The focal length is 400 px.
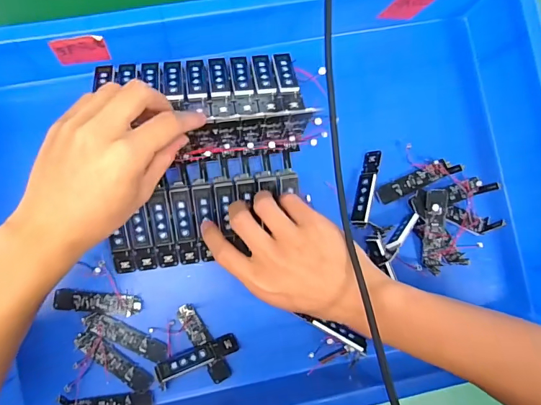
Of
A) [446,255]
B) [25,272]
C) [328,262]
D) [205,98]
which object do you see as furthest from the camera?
[446,255]

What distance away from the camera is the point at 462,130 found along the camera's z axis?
44.2 centimetres

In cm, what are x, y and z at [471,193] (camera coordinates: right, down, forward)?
(20.4, -0.9, 42.3)

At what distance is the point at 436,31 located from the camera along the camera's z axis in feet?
1.44

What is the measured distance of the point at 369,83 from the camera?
0.42 meters

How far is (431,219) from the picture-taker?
1.336 feet

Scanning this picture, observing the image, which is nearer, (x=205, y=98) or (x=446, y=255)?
(x=205, y=98)

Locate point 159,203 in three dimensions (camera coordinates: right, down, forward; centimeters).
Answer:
(-10.2, 0.1, 36.3)

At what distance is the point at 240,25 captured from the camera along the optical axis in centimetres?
40.3

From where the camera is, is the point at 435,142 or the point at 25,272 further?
the point at 435,142

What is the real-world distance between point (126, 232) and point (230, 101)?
153 mm

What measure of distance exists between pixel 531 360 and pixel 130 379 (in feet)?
1.07

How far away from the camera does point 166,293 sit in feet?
1.25

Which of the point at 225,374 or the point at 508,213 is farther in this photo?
the point at 508,213

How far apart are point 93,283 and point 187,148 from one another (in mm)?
157

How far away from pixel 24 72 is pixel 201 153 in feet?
0.72

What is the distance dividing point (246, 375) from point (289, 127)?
0.24m

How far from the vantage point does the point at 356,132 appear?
424mm

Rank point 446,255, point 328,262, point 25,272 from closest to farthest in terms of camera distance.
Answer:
point 25,272 < point 328,262 < point 446,255

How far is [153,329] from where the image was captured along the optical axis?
376 mm

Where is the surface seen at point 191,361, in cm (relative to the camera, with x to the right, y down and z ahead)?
(-7.3, 14.6, 36.0)

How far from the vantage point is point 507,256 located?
0.43m

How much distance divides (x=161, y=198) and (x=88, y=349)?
158mm
